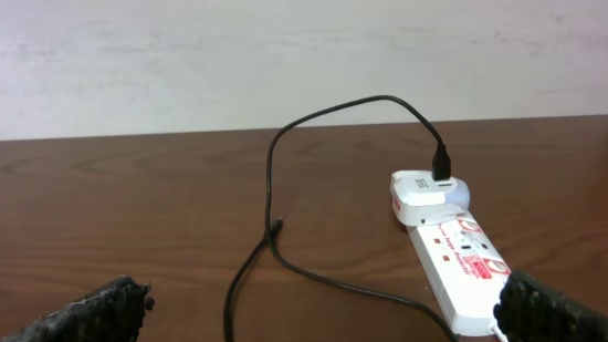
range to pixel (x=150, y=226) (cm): 40.7
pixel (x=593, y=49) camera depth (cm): 57.2
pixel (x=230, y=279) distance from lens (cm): 33.2
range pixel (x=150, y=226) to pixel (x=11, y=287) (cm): 13.1
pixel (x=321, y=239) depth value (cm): 37.4
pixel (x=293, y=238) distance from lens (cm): 37.8
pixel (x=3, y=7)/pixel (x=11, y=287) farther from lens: pixel (x=3, y=7)
